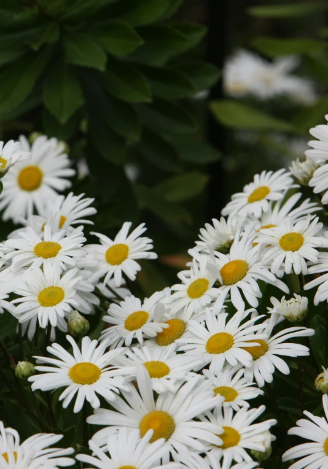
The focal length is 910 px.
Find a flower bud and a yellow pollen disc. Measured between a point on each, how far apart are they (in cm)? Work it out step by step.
Flower bud: pixel (290, 307), depth ≈ 47.8 cm
Yellow pollen disc: pixel (157, 425), depth ≈ 43.8 cm
Offset in the image plane ≈ 8.7 cm
Depth offset = 47.8 − 43.8 = 4.0 cm
Total distance = √(offset in the image plane² + depth offset²) = √(8.7² + 4.0²) = 9.6 cm
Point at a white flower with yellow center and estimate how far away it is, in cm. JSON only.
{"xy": [161, 414], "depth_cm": 44.6}
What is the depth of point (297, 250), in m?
0.499
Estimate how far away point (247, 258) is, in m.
0.513
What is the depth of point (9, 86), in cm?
71.4
